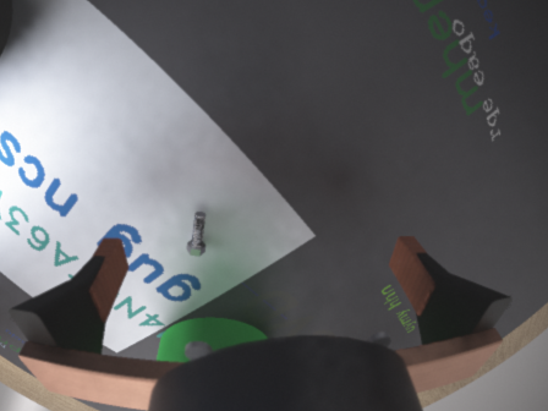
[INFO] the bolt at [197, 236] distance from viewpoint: 13 centimetres
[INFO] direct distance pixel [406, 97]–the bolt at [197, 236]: 11 centimetres
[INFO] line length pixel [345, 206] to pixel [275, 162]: 4 centimetres
